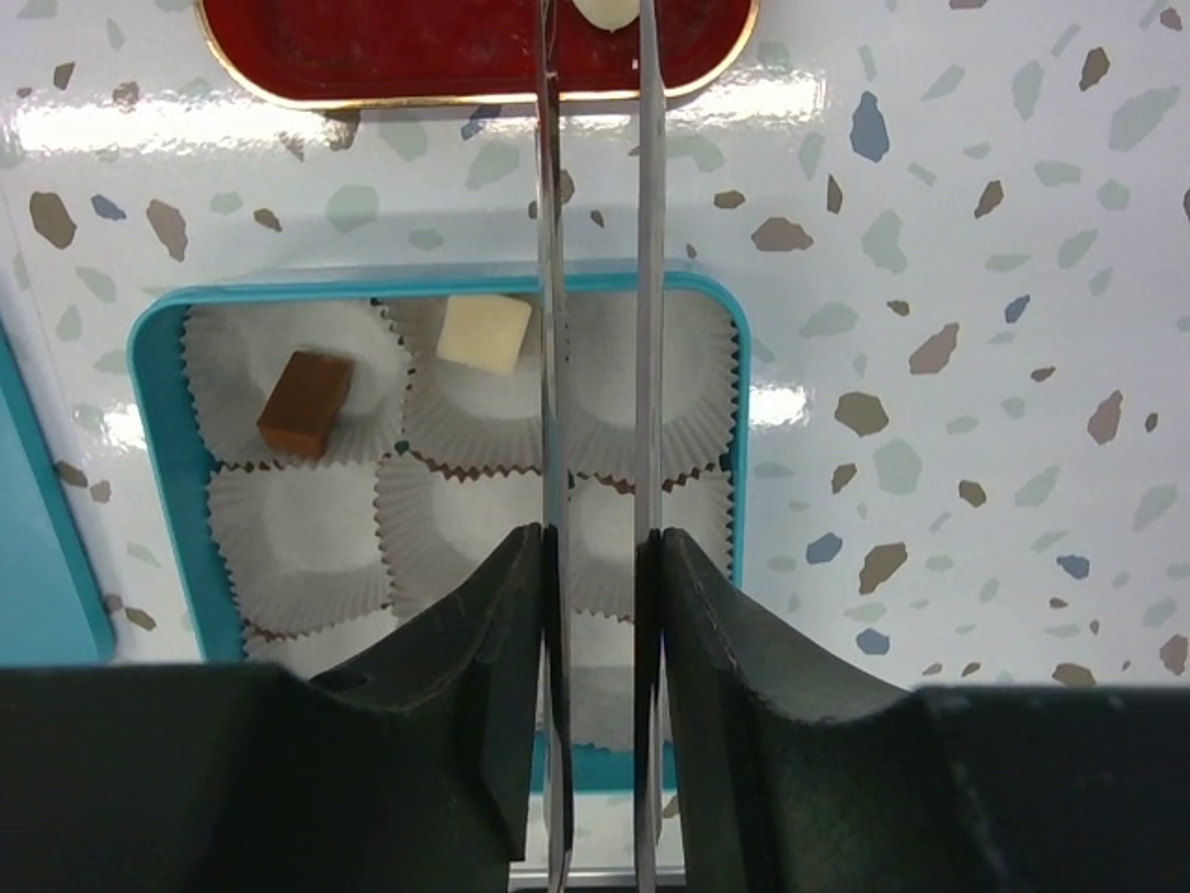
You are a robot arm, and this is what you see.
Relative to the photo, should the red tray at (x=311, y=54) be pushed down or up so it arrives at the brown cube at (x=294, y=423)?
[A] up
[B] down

B

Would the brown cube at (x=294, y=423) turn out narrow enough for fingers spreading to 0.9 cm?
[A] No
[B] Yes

A

